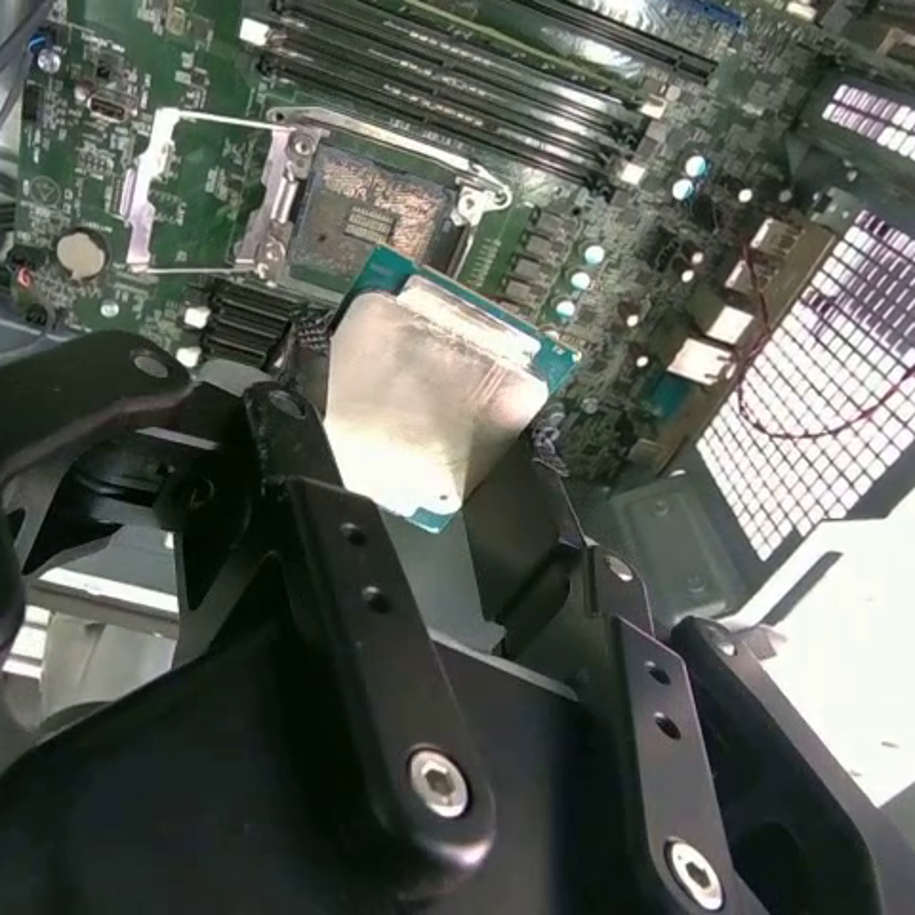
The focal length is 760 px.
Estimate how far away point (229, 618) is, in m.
0.094
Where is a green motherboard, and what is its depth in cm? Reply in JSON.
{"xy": [580, 161], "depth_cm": 29.6}
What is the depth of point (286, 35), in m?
0.272
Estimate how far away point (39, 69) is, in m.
0.284
